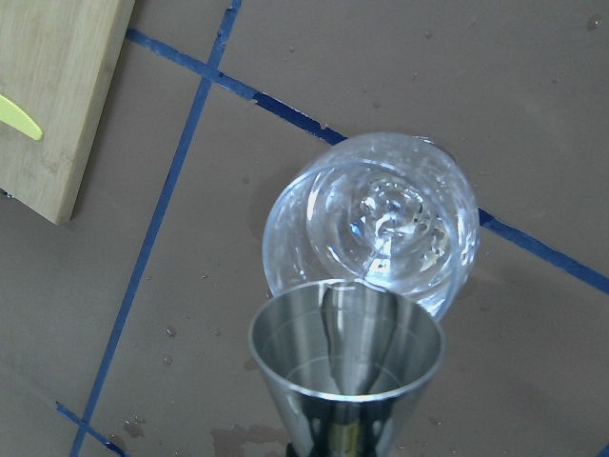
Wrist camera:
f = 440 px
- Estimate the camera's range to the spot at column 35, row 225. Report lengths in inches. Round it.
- 17 inches
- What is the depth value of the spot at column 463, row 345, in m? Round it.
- 0.33 metres
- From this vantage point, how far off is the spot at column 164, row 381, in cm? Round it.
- 43 centimetres
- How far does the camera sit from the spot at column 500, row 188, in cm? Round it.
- 30 centimetres
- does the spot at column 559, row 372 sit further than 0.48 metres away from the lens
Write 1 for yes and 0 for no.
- 0
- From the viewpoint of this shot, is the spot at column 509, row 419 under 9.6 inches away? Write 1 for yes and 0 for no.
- 0
